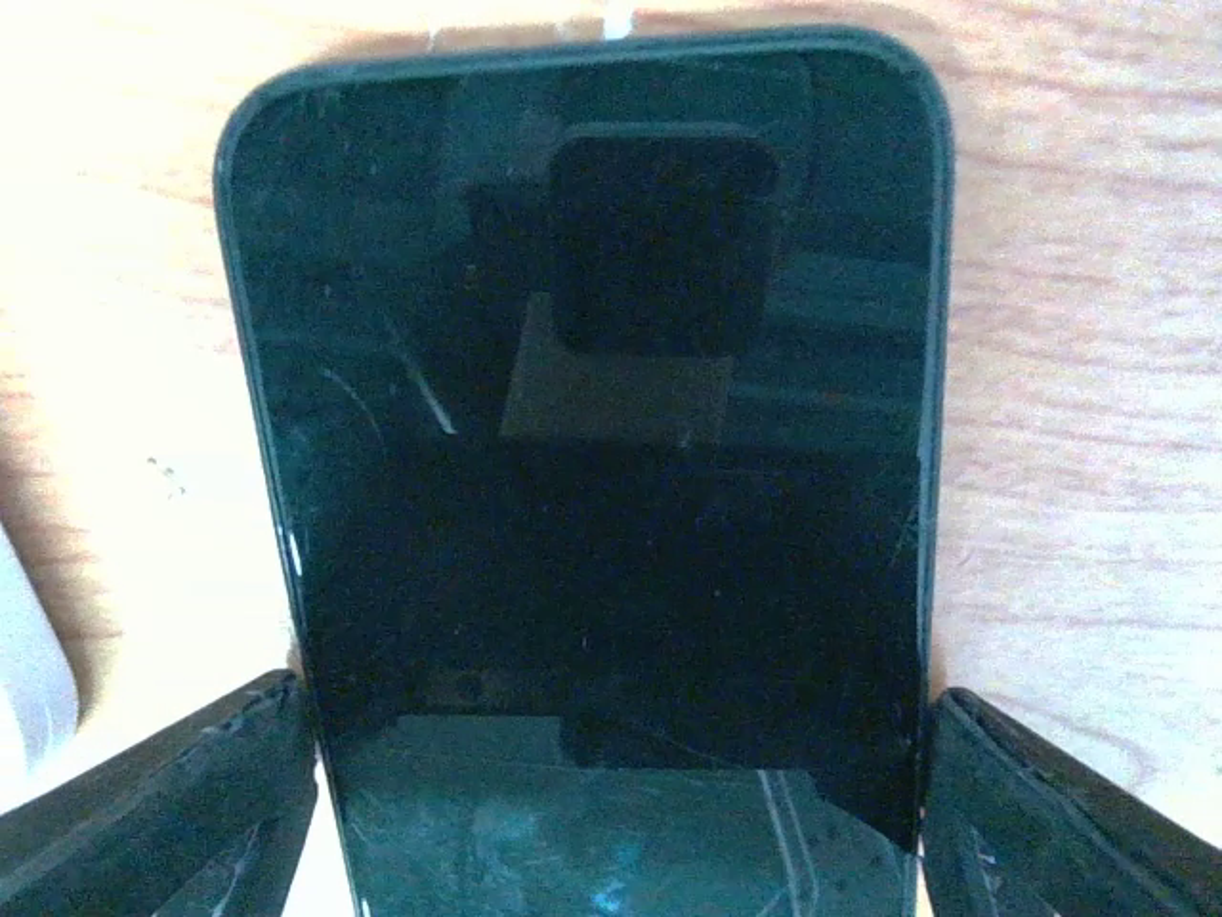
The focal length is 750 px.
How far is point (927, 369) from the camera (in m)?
0.080
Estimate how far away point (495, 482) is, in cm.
8.5
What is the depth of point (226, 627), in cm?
9.4
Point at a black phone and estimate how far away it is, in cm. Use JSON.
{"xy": [592, 314], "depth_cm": 7.9}
